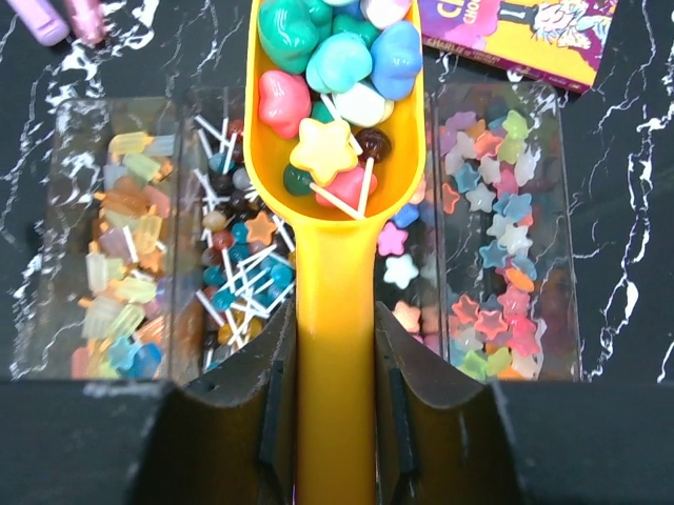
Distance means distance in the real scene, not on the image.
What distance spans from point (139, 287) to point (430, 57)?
279 mm

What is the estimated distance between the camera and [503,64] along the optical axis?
0.318m

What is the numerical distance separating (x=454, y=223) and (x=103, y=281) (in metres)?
0.251

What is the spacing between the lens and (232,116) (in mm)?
311

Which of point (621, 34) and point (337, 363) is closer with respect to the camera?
point (337, 363)

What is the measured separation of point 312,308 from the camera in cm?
11.5

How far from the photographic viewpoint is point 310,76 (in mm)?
135

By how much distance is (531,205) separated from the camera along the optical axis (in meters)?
0.291

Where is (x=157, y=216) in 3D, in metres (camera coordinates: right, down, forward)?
(-0.129, -0.029, 0.289)

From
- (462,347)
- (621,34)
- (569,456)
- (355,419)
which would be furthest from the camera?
(621,34)

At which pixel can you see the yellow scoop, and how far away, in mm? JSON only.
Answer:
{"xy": [335, 126], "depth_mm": 137}

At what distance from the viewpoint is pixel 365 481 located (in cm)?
10.8

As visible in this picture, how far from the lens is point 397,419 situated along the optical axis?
0.078 meters

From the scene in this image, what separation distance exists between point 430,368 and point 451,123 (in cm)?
26.0

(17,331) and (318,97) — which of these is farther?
(17,331)

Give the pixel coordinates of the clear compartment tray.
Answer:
[184,116]

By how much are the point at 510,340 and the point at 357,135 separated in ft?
0.648

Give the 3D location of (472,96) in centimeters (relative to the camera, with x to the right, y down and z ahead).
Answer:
(10.0, -12.3, 31.3)

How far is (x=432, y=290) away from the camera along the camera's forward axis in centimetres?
27.9
